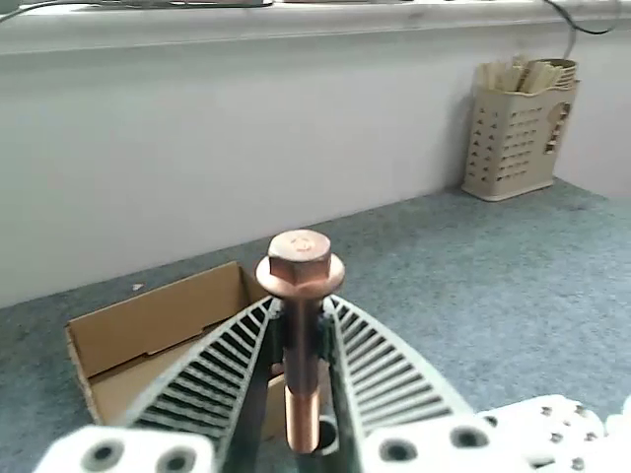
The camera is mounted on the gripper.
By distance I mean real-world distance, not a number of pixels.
Between the spot at pixel (x=475, y=348) and the spot at pixel (x=438, y=448), how far is it? 36 cm
does the spot at pixel (x=2, y=230) exceed 20 cm in distance from the camera
Answer yes or no. Yes
How far from the spot at pixel (x=266, y=445) is the spot at pixel (x=344, y=311)? Around 24 cm, point to point.
How much distance separates the camera from the spot at pixel (x=475, y=323)? About 43 cm from the camera.
Kindly provide the distance between the spot at pixel (x=475, y=323) and the spot at pixel (x=2, y=230). ~47 cm
How much distance separates the camera from the spot at pixel (x=201, y=386)? Close to 9 cm.
